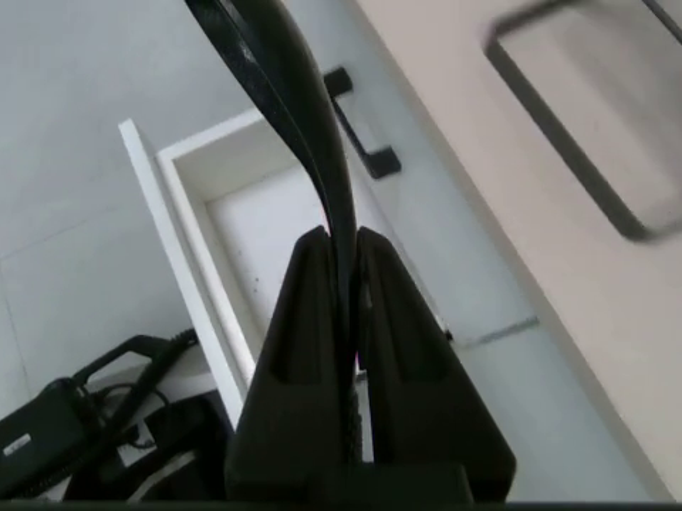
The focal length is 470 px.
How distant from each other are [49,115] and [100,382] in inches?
30.92

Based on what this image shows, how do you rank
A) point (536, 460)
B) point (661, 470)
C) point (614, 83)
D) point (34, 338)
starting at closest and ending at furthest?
point (661, 470)
point (614, 83)
point (536, 460)
point (34, 338)

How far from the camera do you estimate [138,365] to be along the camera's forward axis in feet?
2.406

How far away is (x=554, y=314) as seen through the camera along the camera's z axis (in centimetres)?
19.2

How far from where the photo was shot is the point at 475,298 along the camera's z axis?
312 mm

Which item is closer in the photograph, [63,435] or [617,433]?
[617,433]

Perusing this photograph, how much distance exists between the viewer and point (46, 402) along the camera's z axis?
2.169 ft

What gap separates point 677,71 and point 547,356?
0.470 feet

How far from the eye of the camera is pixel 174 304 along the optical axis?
0.971 meters

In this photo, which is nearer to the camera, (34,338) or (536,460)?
(536,460)

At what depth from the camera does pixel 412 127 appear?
0.287 metres

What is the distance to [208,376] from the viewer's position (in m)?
0.709

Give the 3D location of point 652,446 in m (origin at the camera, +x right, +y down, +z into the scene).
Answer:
(0.114, 0.070, 0.175)

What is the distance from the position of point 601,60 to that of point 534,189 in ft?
0.232

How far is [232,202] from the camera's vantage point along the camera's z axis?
64.4 cm

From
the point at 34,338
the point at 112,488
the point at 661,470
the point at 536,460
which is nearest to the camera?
the point at 661,470

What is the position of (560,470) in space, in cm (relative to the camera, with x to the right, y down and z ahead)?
(13.9, 13.8, 30.3)

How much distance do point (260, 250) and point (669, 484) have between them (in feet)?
1.687

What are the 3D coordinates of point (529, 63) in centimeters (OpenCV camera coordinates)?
(8.5, -8.7, 21.5)

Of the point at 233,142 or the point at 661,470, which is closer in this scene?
the point at 661,470

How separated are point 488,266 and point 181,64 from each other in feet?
3.523

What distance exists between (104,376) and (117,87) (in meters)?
0.756

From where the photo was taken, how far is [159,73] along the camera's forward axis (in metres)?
1.110
